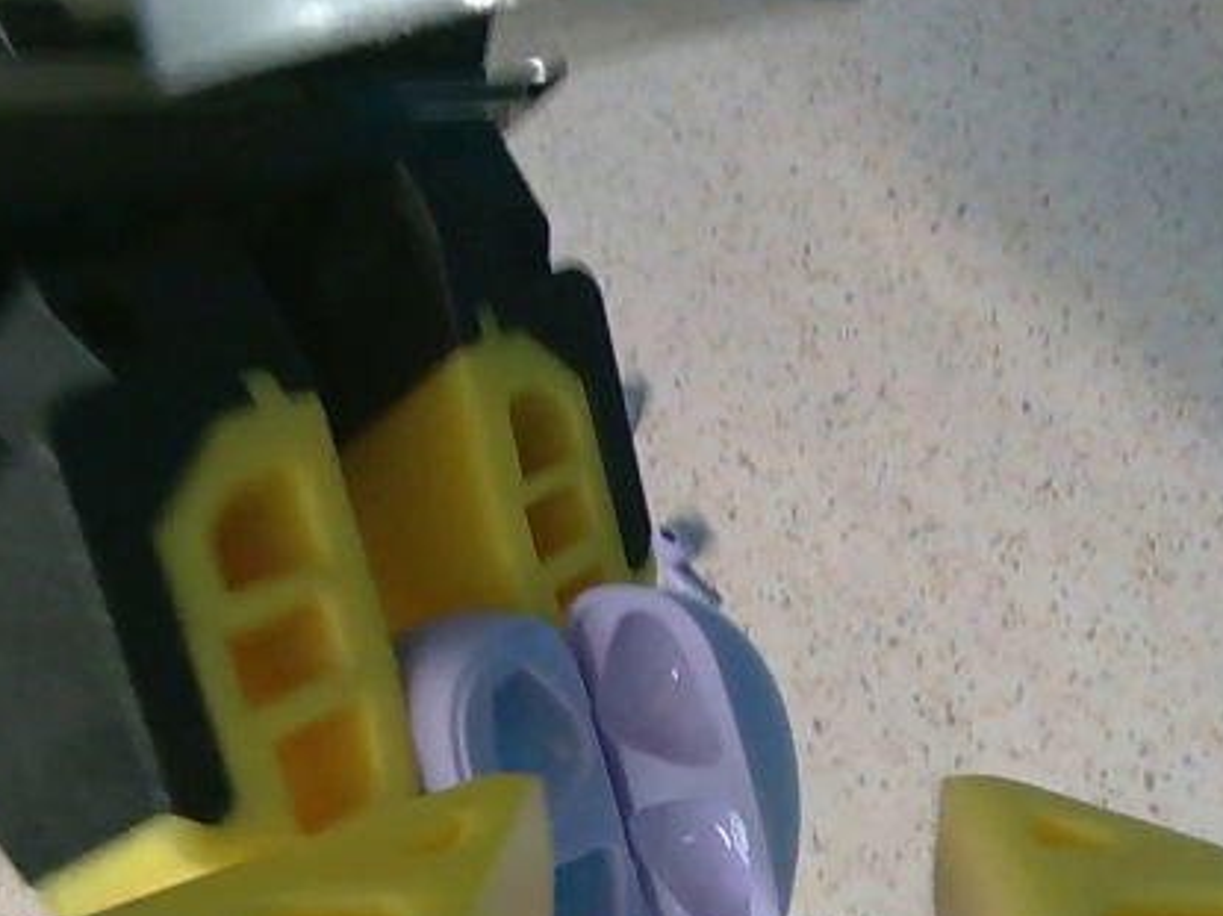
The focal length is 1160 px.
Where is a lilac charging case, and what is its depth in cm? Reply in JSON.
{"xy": [691, 708], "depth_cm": 12.4}
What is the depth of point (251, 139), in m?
0.110
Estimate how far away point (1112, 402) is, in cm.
38.0
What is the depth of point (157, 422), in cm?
9.7
